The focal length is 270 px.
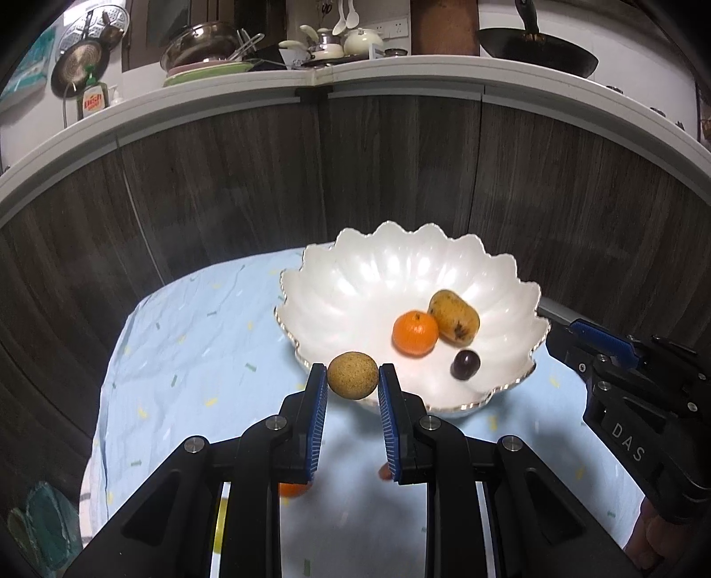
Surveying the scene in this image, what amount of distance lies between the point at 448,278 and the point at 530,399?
193mm

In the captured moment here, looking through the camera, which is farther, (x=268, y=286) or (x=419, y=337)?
(x=268, y=286)

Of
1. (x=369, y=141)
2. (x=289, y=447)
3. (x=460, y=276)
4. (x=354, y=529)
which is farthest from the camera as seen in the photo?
(x=369, y=141)

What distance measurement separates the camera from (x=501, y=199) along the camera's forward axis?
0.39 metres

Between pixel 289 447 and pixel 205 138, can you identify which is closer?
pixel 289 447

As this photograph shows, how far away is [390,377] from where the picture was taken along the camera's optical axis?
0.10 metres

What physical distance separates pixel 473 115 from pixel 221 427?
0.54 m

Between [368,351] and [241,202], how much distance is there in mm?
422

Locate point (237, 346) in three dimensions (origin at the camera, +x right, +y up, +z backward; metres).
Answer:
(-0.135, -0.053, -0.299)

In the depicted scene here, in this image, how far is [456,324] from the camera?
26.2 centimetres

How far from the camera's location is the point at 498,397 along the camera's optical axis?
9.11 inches

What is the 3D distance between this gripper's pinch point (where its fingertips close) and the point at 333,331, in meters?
0.17

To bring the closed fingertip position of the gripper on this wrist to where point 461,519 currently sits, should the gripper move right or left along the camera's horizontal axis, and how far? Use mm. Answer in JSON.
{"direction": "right", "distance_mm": 23}

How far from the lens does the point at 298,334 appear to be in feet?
0.81

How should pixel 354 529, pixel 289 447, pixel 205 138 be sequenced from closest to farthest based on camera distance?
pixel 289 447 < pixel 354 529 < pixel 205 138

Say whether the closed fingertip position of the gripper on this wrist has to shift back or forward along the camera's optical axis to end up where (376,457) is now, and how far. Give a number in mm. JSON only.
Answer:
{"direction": "forward", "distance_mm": 71}

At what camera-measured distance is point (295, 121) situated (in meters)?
0.50

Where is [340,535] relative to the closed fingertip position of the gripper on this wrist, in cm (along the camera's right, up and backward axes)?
(-0.9, -14.1, -1.8)

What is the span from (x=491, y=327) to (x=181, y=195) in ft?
1.76

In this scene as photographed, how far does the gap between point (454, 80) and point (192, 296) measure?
1.799ft

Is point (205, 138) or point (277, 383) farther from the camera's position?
point (205, 138)

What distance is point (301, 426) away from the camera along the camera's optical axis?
0.244 feet

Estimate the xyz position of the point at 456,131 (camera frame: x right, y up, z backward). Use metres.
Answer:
(0.175, 0.286, -0.370)

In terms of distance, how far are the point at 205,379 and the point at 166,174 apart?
1.190 feet

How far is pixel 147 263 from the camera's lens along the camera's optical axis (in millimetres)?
399

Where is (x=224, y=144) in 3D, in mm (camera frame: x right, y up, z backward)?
(-245, 300, -417)

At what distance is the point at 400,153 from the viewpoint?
46.7 centimetres
